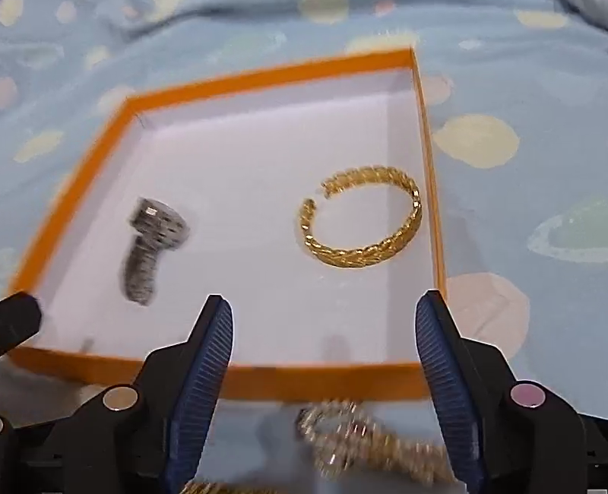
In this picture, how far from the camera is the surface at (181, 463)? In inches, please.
2.9
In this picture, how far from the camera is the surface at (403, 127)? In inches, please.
10.3
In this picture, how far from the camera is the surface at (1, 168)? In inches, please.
14.3
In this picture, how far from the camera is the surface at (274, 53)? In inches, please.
14.7
